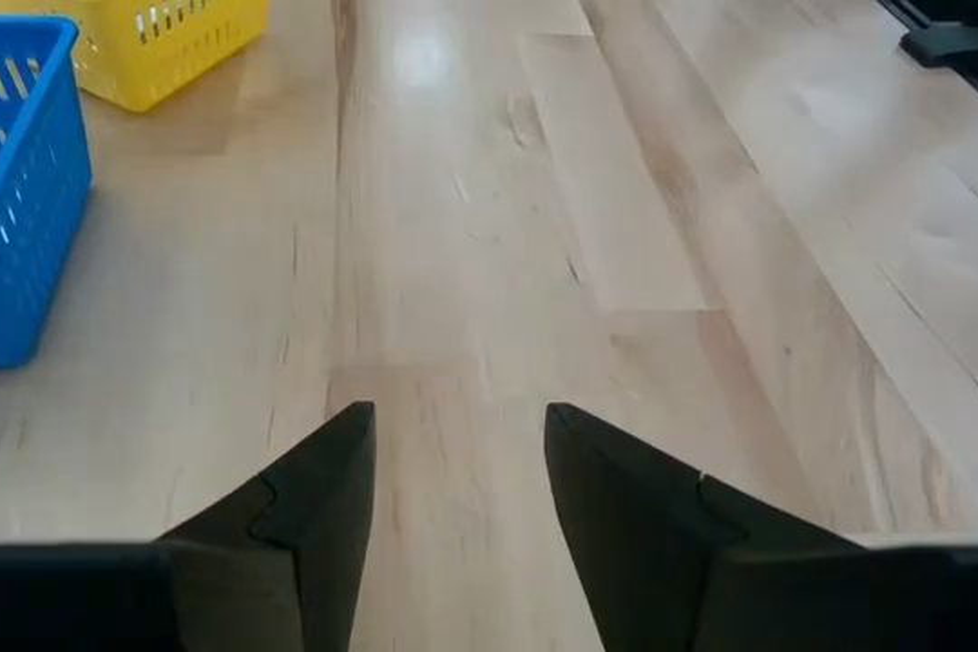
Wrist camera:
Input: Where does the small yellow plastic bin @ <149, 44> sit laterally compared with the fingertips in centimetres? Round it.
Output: left 12
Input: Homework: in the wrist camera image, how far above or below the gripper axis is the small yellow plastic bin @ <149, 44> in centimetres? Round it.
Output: up 8
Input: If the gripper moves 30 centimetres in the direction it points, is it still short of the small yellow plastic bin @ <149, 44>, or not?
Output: no
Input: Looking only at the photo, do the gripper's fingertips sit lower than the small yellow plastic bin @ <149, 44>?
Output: yes
